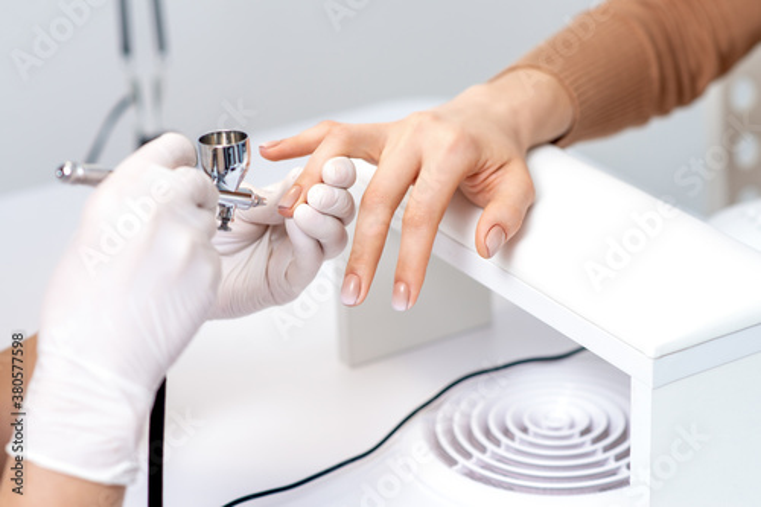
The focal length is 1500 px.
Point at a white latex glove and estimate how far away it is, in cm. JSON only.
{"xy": [120, 311], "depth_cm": 80.6}
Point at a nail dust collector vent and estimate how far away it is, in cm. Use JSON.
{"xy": [539, 430], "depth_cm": 100.5}
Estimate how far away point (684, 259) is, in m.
0.88
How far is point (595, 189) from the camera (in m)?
0.95
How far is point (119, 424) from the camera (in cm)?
81.0
